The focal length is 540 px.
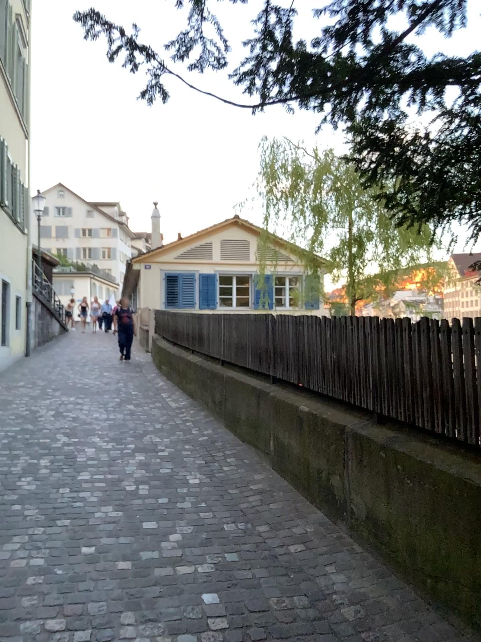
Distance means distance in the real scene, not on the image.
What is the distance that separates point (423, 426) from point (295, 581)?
41.3 inches

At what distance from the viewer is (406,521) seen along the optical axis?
275 cm

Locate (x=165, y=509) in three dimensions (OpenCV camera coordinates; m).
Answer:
(-0.51, 1.34, 3.67)

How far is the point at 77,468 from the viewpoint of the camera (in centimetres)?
441

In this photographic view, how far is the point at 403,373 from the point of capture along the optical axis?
117 inches

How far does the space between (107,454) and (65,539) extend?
1.70m

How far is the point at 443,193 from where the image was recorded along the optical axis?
2363mm

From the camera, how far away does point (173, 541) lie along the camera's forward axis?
10.5 feet

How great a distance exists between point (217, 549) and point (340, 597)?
0.78 metres

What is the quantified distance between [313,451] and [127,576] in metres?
1.61

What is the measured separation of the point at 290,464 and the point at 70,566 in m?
1.95

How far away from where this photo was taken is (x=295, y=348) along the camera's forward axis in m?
4.48

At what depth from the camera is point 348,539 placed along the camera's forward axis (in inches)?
128

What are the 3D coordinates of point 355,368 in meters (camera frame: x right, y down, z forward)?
(0.76, 0.36, 3.52)

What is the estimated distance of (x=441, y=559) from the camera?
247 cm

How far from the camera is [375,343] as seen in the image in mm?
3268

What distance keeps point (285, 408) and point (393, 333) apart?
163 centimetres

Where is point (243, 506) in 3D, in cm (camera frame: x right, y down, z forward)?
(2, 135, 377)
